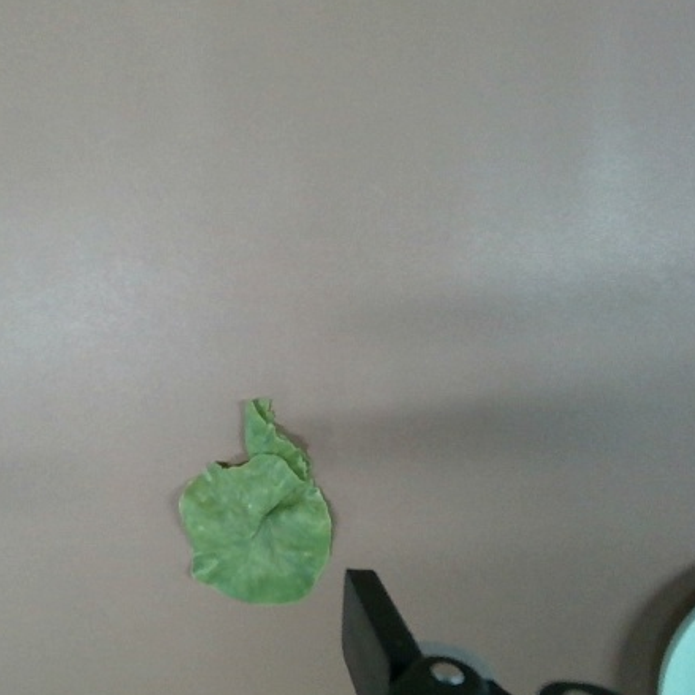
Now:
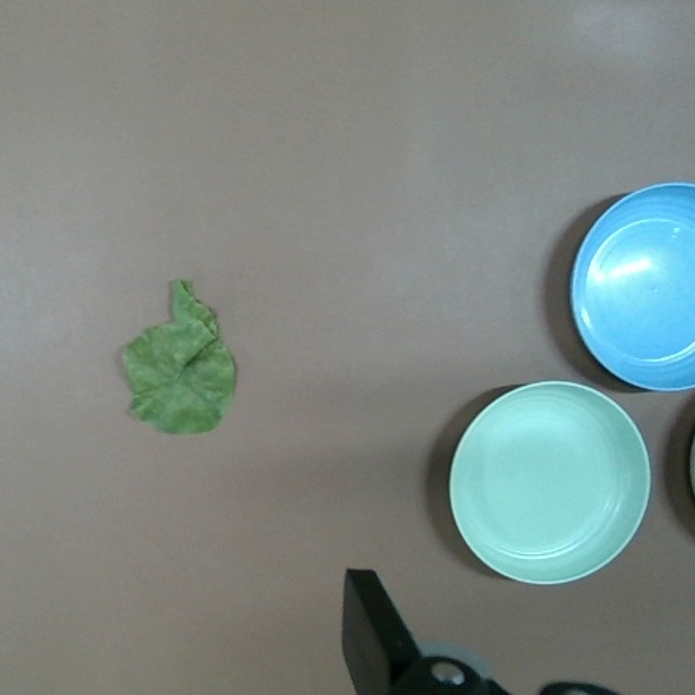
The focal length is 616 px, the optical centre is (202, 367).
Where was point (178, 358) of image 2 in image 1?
[253, 511]
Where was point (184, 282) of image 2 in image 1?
[260, 403]
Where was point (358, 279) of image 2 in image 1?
[515, 395]
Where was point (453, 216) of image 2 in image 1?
[670, 298]
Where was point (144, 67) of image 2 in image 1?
[201, 102]
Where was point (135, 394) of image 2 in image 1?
[196, 552]
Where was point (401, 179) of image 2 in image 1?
[585, 246]
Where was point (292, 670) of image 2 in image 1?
out of view
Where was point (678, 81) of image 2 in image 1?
out of view
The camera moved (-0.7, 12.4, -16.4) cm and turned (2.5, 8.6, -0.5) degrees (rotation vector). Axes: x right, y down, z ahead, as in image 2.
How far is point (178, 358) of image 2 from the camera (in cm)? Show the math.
Same point in image 1: (253, 511)
Lens distortion: small
Corrected for the turn = (253, 511) rotated by (-2.5, -8.6, 0.5) degrees = (159, 540)
Parallax in y = 540 - 358 = 182 px
Pixels from centre = 540 - 367 = 173 px
Depth = (focal length · move down - pixels from centre · move ahead) / parallax = (616 · 12.4 - 173 · (-16.4)) / 182 = (7638.4 - (-2837.2)) / 182 = 10475.6 / 182 = 57.6 cm
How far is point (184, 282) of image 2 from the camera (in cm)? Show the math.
Same point in image 1: (260, 403)
Lens distortion: small
Corrected for the turn = (260, 403) rotated by (-2.5, -8.6, 0.5) degrees = (167, 430)
Parallax in y = 430 - 282 = 148 px
Pixels from centre = 430 - 367 = 63 px
Depth = (focal length · move down - pixels from centre · move ahead) / parallax = (616 · 12.4 - 63 · (-16.4)) / 148 = (7638.4 - (-1033.2)) / 148 = 8671.6 / 148 = 58.6 cm
